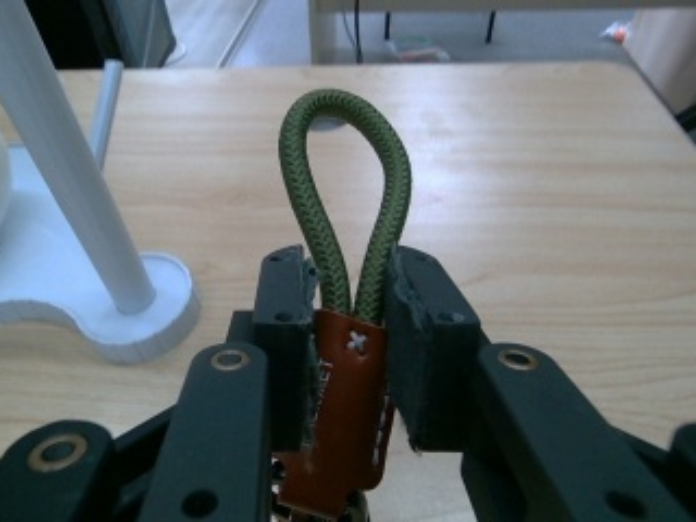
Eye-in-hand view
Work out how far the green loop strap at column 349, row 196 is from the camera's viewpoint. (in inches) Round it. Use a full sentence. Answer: From the viewpoint of this photo, the green loop strap at column 349, row 196 is 12 inches away.
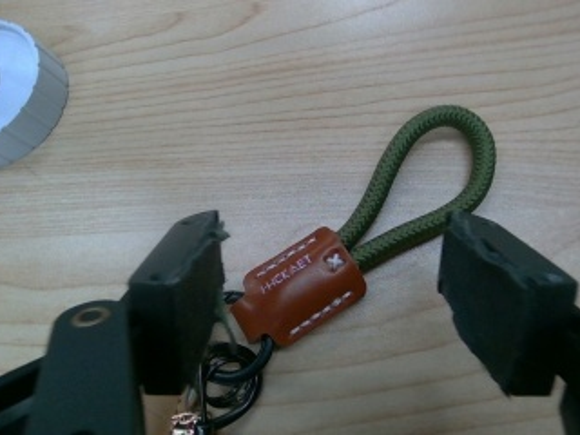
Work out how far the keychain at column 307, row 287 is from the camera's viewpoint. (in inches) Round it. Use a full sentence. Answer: From the viewpoint of this photo, the keychain at column 307, row 287 is 5 inches away.
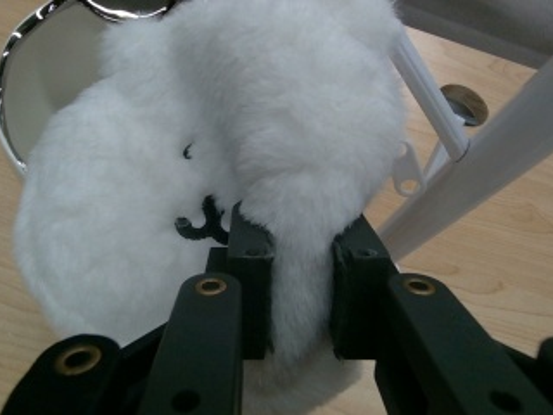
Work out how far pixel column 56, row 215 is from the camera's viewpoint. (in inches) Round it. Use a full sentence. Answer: From the viewpoint of this photo, pixel column 56, row 215 is 4 inches away.
